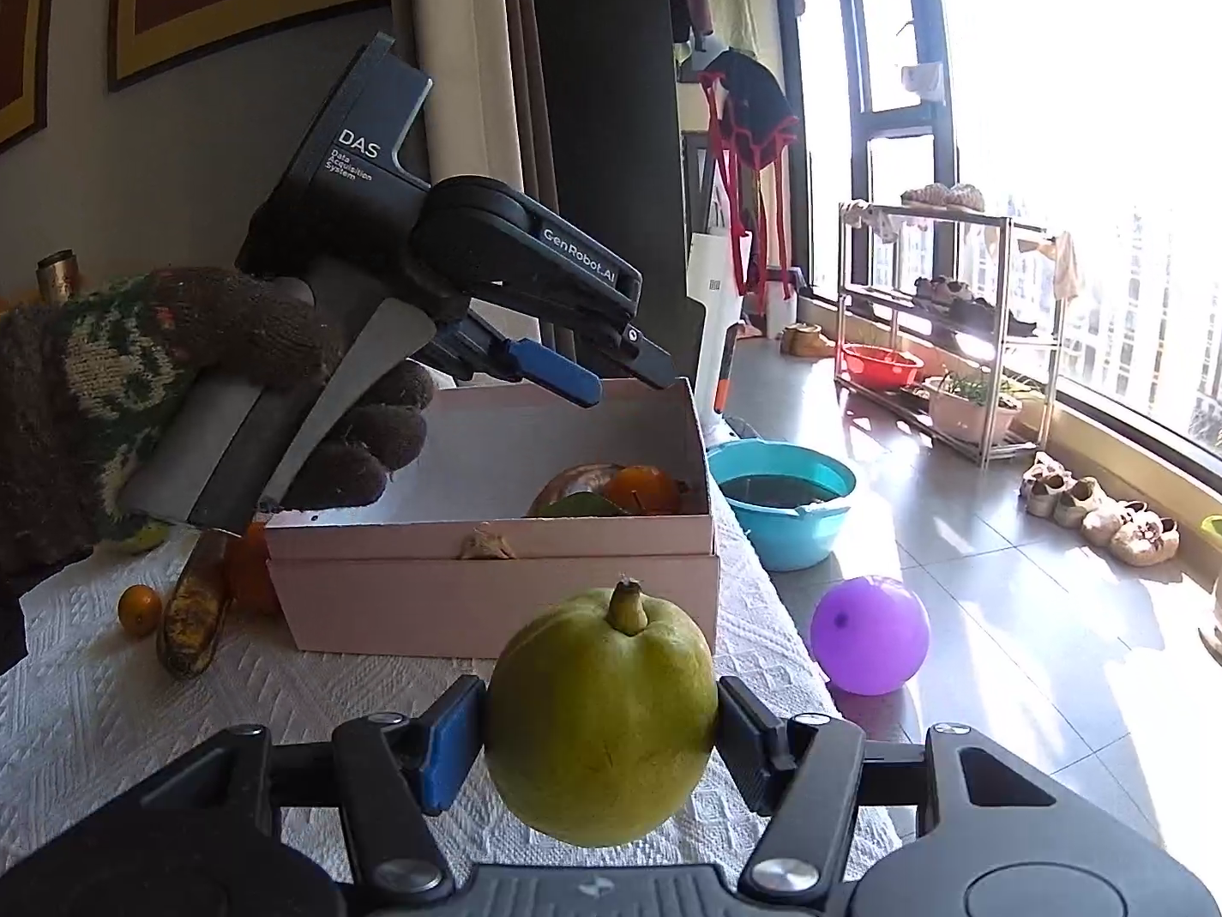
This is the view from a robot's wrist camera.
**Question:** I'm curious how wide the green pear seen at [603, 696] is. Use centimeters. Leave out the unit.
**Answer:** 4.4

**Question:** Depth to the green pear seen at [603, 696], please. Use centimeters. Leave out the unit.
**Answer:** 10.5

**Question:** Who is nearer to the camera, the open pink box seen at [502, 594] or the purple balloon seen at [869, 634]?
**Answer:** open pink box

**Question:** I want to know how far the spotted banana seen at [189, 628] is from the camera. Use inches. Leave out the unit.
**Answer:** 9.8

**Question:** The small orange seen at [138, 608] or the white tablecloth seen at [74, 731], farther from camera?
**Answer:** small orange

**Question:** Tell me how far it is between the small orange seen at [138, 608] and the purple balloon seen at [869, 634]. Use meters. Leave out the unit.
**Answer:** 0.898

